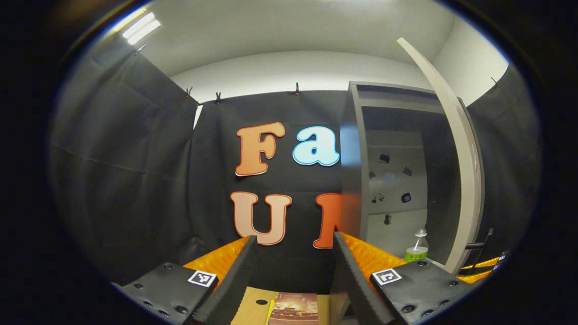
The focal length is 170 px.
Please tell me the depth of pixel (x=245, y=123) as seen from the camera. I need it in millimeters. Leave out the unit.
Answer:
909
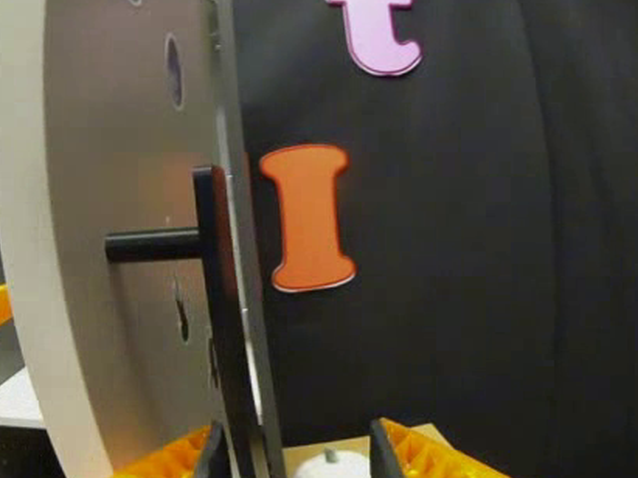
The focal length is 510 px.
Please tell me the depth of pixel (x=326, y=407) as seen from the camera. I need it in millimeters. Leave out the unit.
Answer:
978
